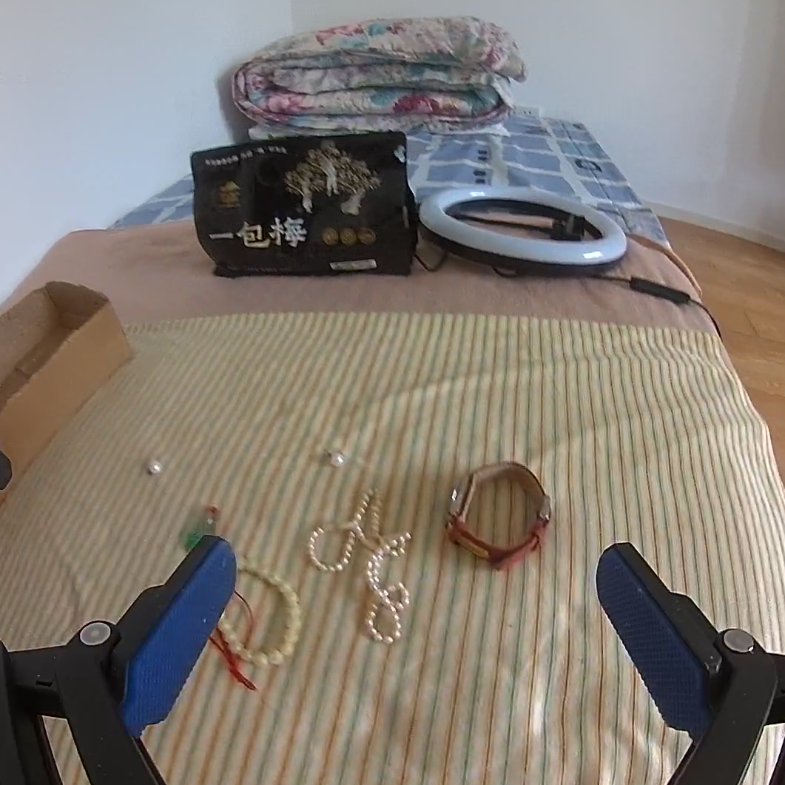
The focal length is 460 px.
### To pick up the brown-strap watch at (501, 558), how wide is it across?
approx. 5.4 cm

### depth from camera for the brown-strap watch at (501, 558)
approx. 22.6 cm

